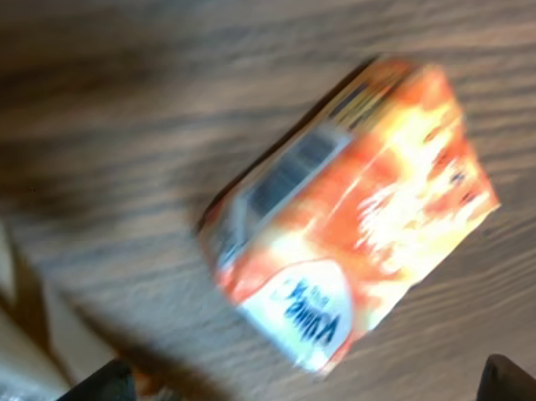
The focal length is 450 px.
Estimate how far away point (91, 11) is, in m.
0.10
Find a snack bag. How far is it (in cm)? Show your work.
Location: (353, 206)
Edges: (243, 312), (457, 105)
Size in the image = √((457 − 243)² + (312 − 105)²) = 298 px
Physical size ≈ 7.5 cm
Distance = focal length × physical size ÷ size in the image = 450 × 7.5 ÷ 298 = 11.3 cm
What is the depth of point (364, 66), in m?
0.13
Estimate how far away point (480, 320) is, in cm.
19.3
